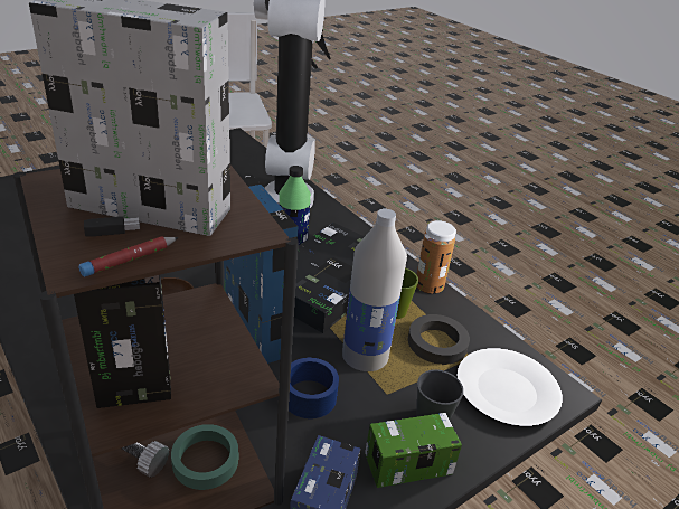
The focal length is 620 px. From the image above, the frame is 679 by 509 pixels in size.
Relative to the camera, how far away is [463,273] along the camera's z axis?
279.3 centimetres

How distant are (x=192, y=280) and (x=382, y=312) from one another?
0.46 metres

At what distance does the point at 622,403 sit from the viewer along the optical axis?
222.9cm

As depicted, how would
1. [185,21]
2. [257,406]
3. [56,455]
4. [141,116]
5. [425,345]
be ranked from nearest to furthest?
[185,21]
[141,116]
[56,455]
[257,406]
[425,345]

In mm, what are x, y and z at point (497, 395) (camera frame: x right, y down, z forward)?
(280, 251, 1110)

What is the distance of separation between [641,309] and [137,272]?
259.1cm

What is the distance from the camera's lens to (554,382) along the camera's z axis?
113.3 cm

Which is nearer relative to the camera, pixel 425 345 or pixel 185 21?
pixel 185 21

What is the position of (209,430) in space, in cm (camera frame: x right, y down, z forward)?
(-20.2, 27.4, 96.0)

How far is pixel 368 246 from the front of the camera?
100.6cm

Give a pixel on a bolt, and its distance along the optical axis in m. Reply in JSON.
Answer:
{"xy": [149, 456], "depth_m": 0.886}

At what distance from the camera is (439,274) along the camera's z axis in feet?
4.28

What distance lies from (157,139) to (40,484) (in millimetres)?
1557

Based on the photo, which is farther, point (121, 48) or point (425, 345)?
point (425, 345)

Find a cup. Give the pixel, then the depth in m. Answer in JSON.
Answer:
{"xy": [440, 392], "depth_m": 1.056}

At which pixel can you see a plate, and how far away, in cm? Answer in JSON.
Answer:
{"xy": [509, 386], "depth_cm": 113.1}

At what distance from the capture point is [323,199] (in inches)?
64.34

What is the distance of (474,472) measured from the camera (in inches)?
38.47

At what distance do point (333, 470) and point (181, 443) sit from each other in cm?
24.0

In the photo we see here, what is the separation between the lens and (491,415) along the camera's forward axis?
105.4cm
